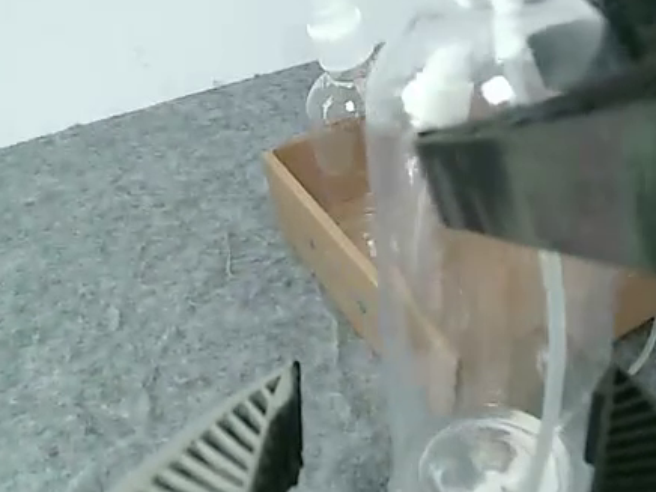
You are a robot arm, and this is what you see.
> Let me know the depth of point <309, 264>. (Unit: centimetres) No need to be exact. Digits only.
35
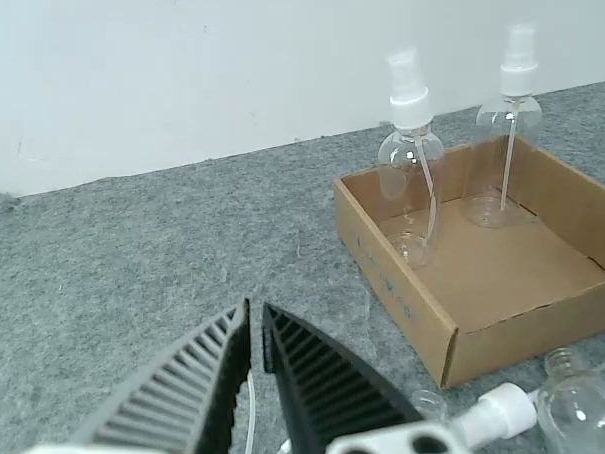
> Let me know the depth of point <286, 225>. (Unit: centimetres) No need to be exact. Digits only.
38
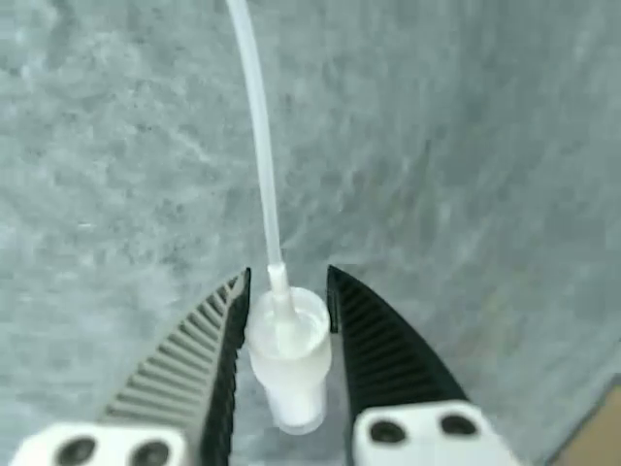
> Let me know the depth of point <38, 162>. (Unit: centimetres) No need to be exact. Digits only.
13
